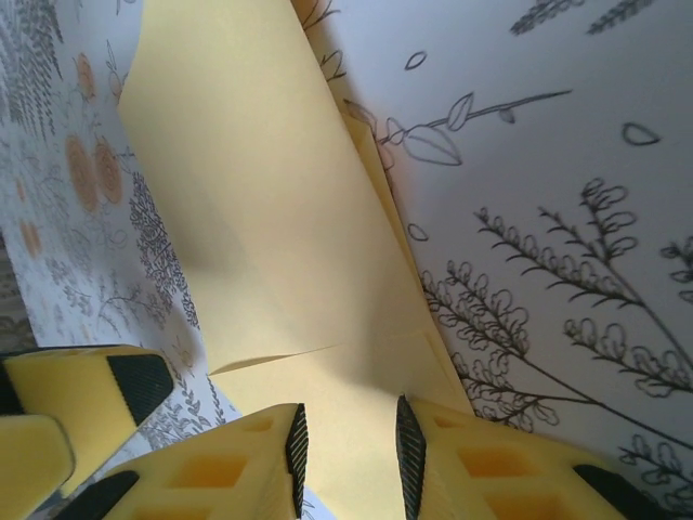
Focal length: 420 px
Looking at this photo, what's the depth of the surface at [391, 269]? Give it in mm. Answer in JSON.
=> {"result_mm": 86}
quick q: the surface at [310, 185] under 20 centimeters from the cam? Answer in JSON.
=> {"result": true}
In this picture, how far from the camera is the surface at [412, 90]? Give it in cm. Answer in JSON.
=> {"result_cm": 7.3}
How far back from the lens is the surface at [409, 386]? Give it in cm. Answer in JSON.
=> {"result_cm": 9.0}
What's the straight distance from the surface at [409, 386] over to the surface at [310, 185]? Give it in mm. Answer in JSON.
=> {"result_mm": 49}
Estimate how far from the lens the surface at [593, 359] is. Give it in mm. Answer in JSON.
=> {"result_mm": 64}
